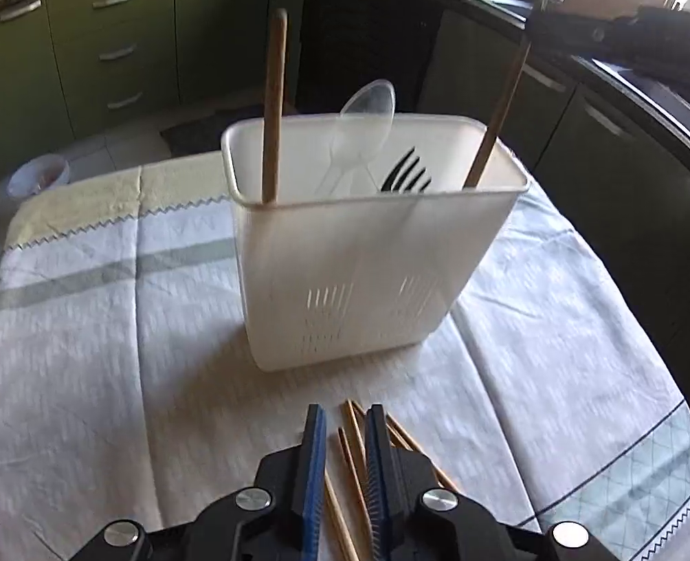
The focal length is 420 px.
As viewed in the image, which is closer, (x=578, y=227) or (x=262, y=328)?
(x=262, y=328)

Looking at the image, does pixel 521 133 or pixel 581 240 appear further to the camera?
pixel 521 133

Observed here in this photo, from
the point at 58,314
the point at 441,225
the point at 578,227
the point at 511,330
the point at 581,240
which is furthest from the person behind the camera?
the point at 578,227

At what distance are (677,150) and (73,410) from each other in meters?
0.96

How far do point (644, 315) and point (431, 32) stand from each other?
873 millimetres

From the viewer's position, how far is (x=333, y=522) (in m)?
0.23

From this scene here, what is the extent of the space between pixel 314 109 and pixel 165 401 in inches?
59.78

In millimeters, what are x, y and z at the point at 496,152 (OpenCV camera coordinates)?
(83, -71, 216)

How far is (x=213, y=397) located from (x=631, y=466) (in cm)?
33.9

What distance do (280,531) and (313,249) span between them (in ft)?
0.42

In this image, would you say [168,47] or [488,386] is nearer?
[488,386]

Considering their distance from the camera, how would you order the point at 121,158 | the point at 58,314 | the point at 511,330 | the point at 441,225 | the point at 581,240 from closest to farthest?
1. the point at 441,225
2. the point at 58,314
3. the point at 511,330
4. the point at 581,240
5. the point at 121,158

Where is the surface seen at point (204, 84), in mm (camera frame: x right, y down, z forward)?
(-595, -850, 1607)

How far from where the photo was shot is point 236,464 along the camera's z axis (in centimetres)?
24.1

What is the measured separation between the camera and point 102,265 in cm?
31.8

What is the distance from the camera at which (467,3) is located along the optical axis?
32.75 inches

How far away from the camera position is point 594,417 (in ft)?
0.97

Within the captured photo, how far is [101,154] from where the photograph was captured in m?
1.49

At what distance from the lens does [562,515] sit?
24.2 centimetres

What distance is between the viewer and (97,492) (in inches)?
8.29

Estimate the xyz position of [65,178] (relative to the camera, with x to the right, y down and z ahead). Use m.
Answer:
(-0.914, -0.356, 1.147)

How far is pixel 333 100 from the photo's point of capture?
1.45 m

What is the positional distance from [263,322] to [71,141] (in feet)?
5.47
